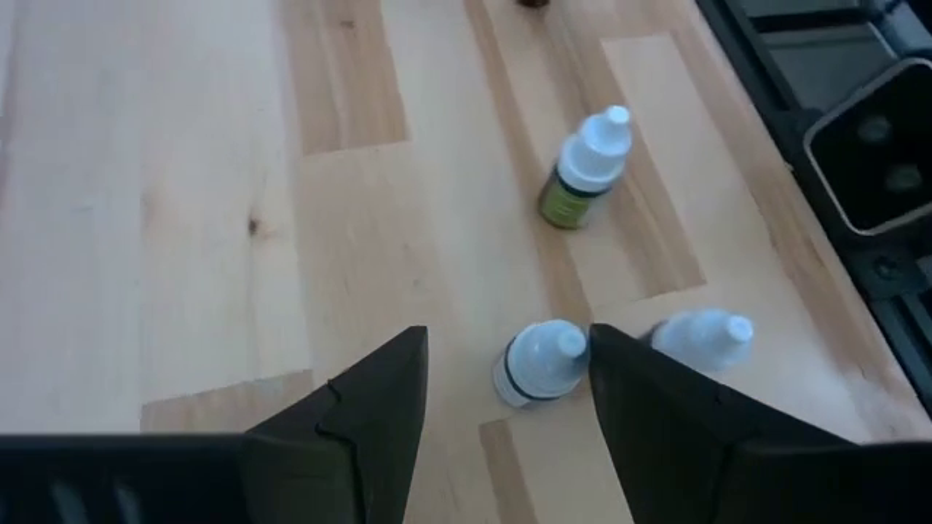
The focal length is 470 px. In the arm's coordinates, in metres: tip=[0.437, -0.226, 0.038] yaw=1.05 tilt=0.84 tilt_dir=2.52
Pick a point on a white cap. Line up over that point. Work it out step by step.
White cap: at (538, 366)
Where the gripper would land: (503, 364)
Error right in the picture ≈ 0.006 m
Error up in the picture ≈ -0.003 m
Picture right, in the arm's axes = (cos(yaw), sin(yaw)) = (cos(1.05), sin(1.05)) = (0.498, 0.867)
Picture up, in the arm's axes = (-sin(yaw), cos(yaw)) = (-0.867, 0.498)
Move = error right * picture right + error up * picture up = 0.006 * (0.498, 0.867) + (-0.003) * (-0.867, 0.498) = (0.006, 0.004) m
Goal = tip + move = (0.437, -0.226) + (0.006, 0.004) = (0.443, -0.222) m
Length of the move = sqrt(0.006^2 + 0.004^2) = 0.007 m
Already lined up (within 0.02 m)? 0.007 < 0.02, so yes
